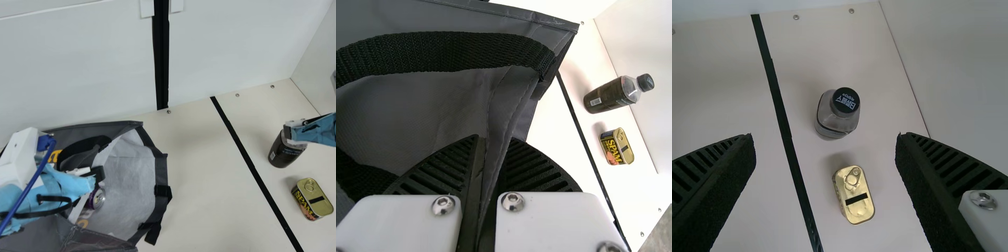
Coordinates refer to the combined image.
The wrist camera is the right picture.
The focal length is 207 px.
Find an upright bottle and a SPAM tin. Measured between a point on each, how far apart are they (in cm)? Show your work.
Upright bottle: at (837, 116), depth: about 29.0 cm
SPAM tin: at (855, 197), depth: about 36.9 cm
Offset in the image plane: about 14.5 cm
Depth offset = 36.9 - 29.0 = 7.9 cm
Distance = sqrt(offset in the image plane^2 + depth offset^2) = sqrt(14.5^2 + 7.9^2) = 16.5 cm
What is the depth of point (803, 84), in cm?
44.5
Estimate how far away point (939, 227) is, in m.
0.07
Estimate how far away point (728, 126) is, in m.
0.40
